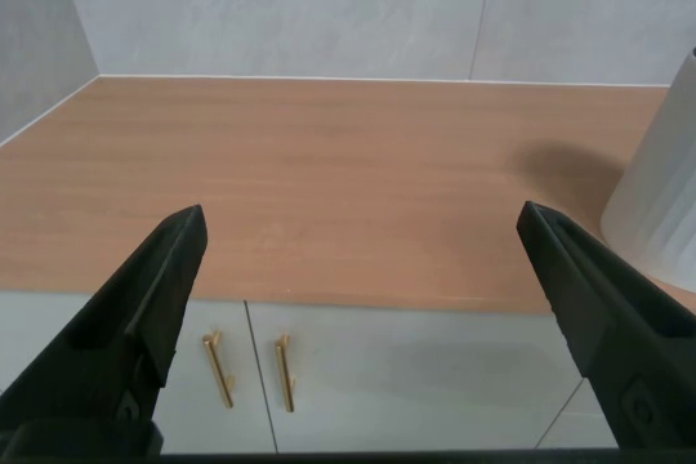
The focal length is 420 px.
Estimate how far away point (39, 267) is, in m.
0.455
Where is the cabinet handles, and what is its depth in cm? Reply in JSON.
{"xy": [219, 373], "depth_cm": 50.8}
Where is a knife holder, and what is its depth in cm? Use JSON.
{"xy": [683, 181], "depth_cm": 38.6}
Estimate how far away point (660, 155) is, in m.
0.403
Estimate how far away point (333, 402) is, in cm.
59.7
